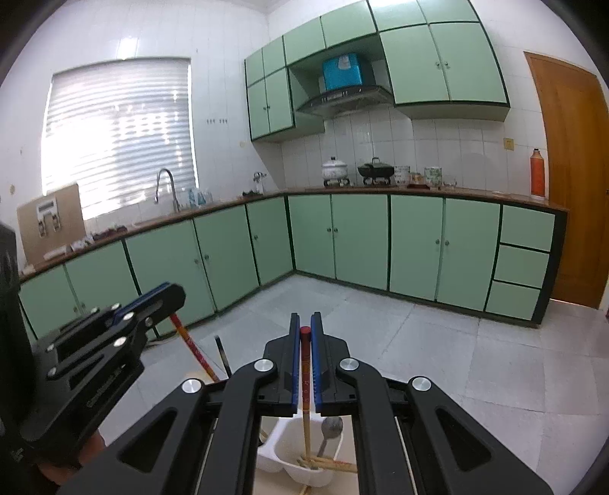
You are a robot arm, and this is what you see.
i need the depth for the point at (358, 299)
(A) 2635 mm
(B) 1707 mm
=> B
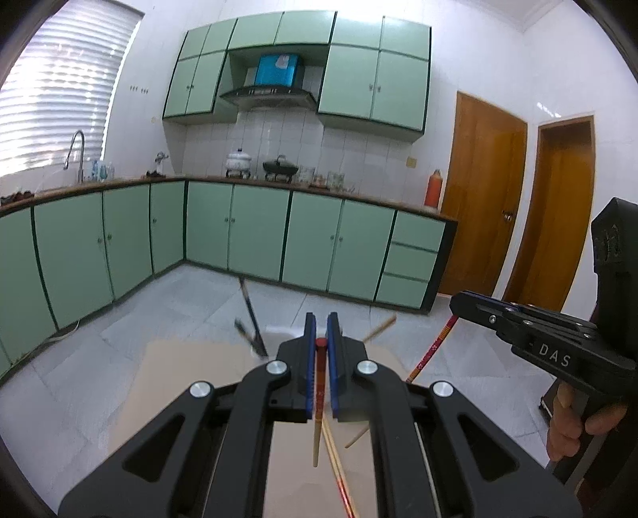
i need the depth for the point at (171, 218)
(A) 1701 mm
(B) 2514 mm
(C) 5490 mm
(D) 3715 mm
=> A
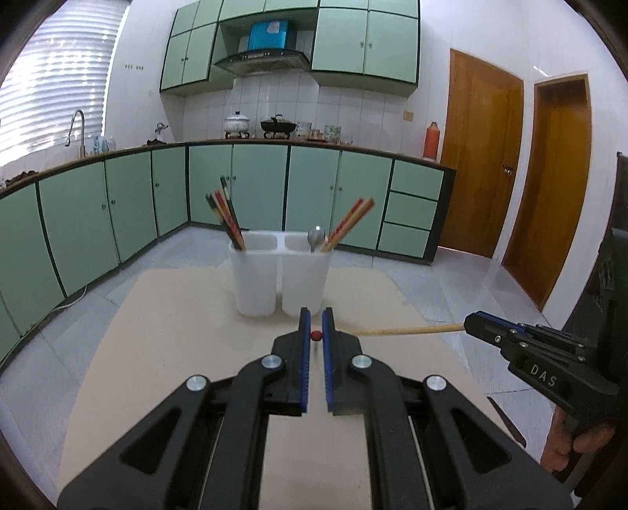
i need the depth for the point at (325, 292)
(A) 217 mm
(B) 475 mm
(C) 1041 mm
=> B
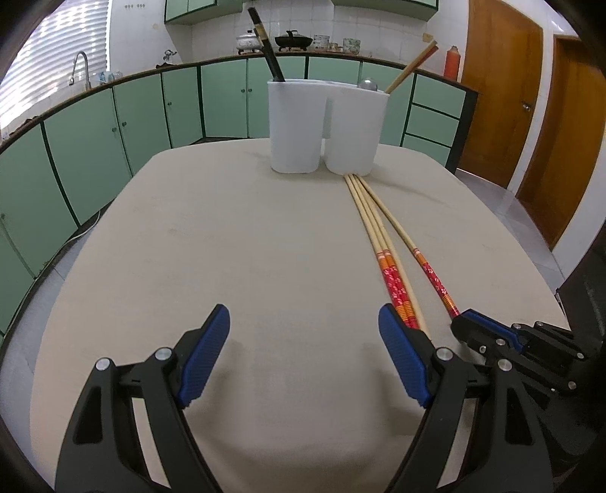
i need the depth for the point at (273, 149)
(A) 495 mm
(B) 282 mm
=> B
